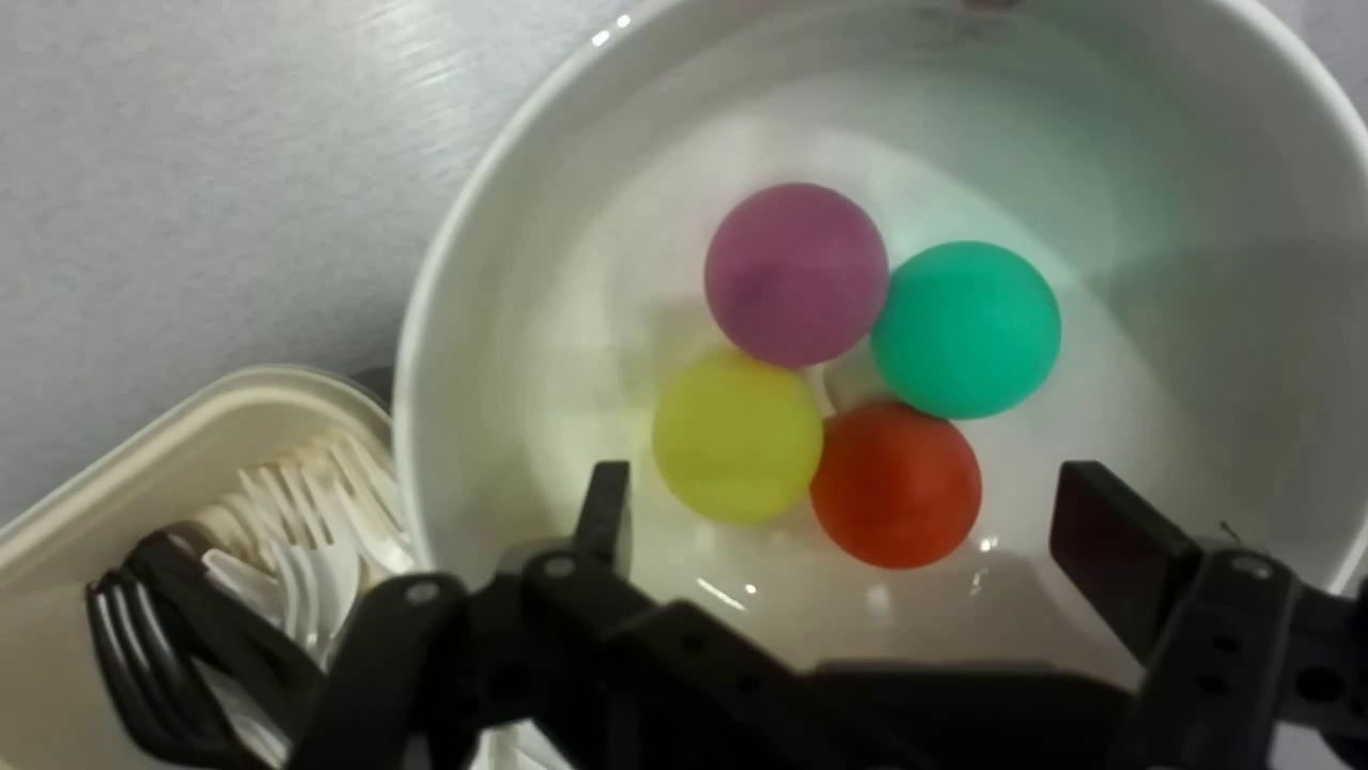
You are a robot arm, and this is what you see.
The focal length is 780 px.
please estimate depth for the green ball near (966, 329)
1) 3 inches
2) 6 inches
2
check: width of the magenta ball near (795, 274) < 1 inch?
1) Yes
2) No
2
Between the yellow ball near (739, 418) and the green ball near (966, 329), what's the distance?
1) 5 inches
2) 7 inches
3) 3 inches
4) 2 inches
4
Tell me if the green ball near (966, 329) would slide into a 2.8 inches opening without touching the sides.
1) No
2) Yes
2
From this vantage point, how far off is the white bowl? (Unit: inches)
6 inches
